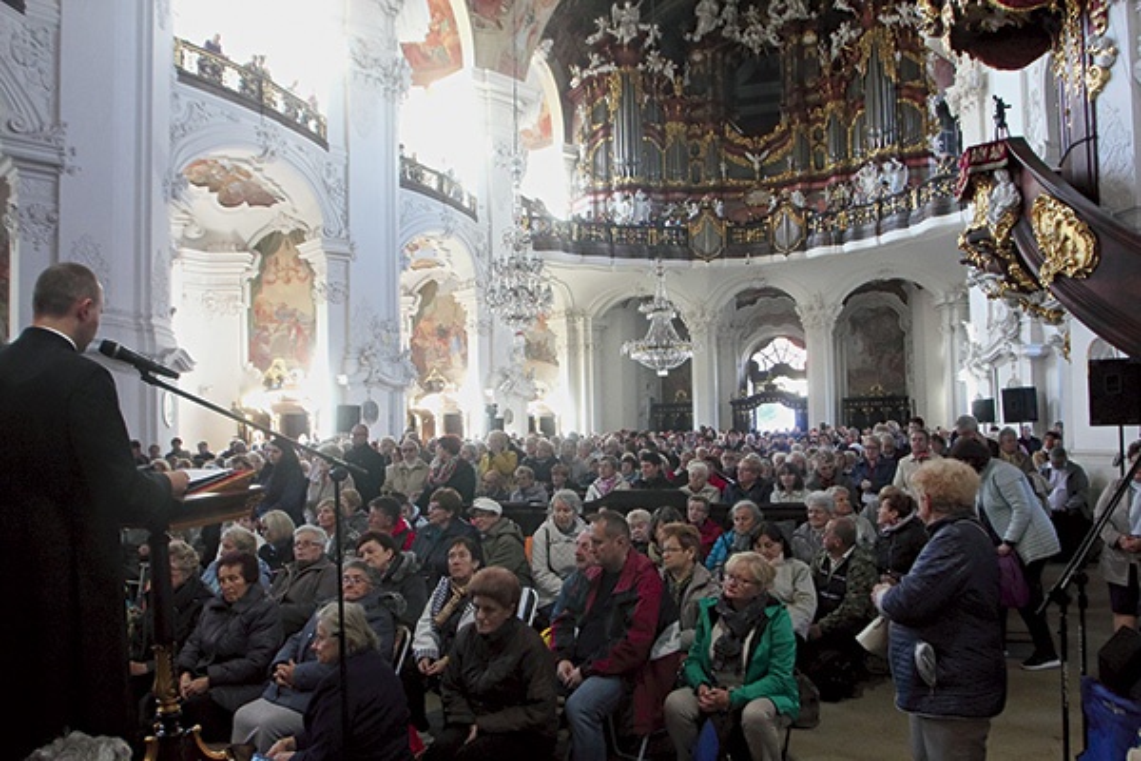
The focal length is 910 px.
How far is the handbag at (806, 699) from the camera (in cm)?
412.9
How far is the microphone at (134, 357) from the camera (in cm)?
230.7
